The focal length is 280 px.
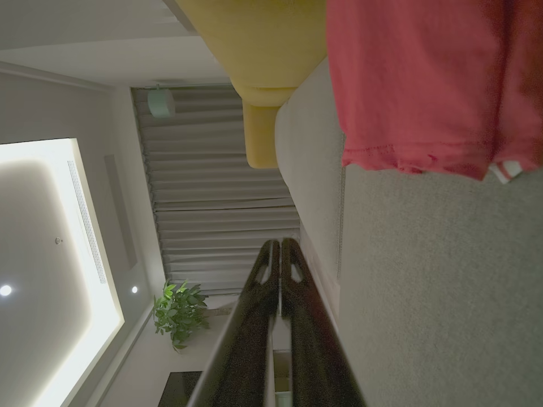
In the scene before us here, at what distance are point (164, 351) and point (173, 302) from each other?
0.582 meters

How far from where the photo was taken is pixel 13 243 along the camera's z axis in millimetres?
2260

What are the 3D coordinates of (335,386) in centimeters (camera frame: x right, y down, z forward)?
(1.2, 3.6, 5.1)

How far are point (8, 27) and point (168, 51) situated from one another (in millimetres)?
883

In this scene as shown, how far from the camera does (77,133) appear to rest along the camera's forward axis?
2.923 meters

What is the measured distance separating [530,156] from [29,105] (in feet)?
10.318

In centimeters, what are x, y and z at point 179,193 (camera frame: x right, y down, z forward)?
(-127.6, -13.2, 392.8)

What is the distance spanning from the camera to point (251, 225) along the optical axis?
4064 mm

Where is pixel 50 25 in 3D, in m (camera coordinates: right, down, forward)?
(-1.249, -1.008, 1.612)

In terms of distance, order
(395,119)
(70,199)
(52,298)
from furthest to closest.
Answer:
(70,199) → (52,298) → (395,119)

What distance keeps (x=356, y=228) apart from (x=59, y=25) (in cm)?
209.4

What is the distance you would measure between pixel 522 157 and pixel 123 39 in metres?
2.014

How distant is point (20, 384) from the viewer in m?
2.119

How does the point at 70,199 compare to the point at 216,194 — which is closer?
the point at 70,199

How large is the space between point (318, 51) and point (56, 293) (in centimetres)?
319.8

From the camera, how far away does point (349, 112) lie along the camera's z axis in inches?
8.53

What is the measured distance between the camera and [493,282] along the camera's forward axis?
0.436 ft

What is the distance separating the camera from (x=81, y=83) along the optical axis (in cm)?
284.6

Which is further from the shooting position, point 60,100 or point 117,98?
point 117,98

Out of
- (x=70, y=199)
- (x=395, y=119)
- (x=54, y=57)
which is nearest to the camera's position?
(x=395, y=119)

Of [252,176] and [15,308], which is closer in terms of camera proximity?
[15,308]

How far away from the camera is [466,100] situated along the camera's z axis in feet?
0.400

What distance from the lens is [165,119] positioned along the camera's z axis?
3.680 metres
